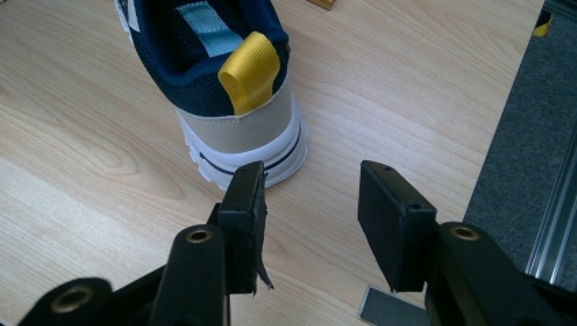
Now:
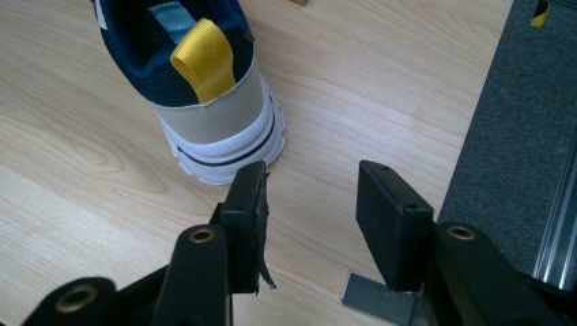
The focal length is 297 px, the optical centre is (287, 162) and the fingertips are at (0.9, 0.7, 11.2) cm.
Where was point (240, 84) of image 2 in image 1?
[276, 97]
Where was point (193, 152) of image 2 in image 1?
[218, 161]
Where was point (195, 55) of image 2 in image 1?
[246, 71]
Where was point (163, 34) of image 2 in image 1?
[192, 37]
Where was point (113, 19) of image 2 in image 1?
[146, 21]
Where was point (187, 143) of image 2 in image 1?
[212, 151]
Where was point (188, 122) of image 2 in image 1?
[218, 132]
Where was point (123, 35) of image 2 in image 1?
[155, 39]
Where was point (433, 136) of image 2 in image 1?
[455, 152]
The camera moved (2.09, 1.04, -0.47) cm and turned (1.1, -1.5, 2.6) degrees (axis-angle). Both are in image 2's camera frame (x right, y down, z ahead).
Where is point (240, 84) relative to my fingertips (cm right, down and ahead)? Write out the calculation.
Same point in image 1: (276, 97)
Lens distortion: small
With the camera's turn undone = (276, 97) rotated by (-1.1, 1.5, -2.6) degrees = (281, 103)
Shift in x = 281 - 240 = 41 px
Pixels from centre = 281 - 287 = -6 px
Depth = (focal length * move right - pixels from centre * move ahead) / shift = (297 * 2.09 - (-6) * (-0.47)) / 41 = (620.73 - 2.82) / 41 = 617.91 / 41 = 15.1 cm
Right of the camera = (x - centre x) * depth / focal length = (240 - 287) * 15.1 / 297 = -2.4 cm
Down from the camera = (y - centre y) * depth / focal length = (84 - 162) * 15.1 / 297 = -4.0 cm
From the fingertips = (right, down, depth) - fingertips = (-2.4, -4.0, 15.1) - (0.9, 0.7, 11.2) = (-3.3, -4.7, 3.9) cm
Would closing now pinch that exact spot? no
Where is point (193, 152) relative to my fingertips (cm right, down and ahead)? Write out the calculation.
Same point in image 1: (218, 161)
Lens distortion: small
With the camera's turn undone = (218, 161) rotated by (-1.1, 1.5, -2.6) degrees = (226, 170)
Shift in x = 226 - 193 = 33 px
Pixels from centre = 226 - 287 = -61 px
Depth = (focal length * move right - pixels from centre * move ahead) / shift = (297 * 2.09 - (-61) * (-0.47)) / 33 = (620.73 - 28.67) / 33 = 592.06 / 33 = 17.9 cm
Right of the camera = (x - centre x) * depth / focal length = (193 - 287) * 17.9 / 297 = -5.7 cm
Down from the camera = (y - centre y) * depth / focal length = (152 - 162) * 17.9 / 297 = -0.6 cm
From the fingertips = (right, down, depth) - fingertips = (-5.7, -0.6, 17.9) - (0.9, 0.7, 11.2) = (-6.6, -1.3, 6.7) cm
Would closing now pinch that exact spot? no
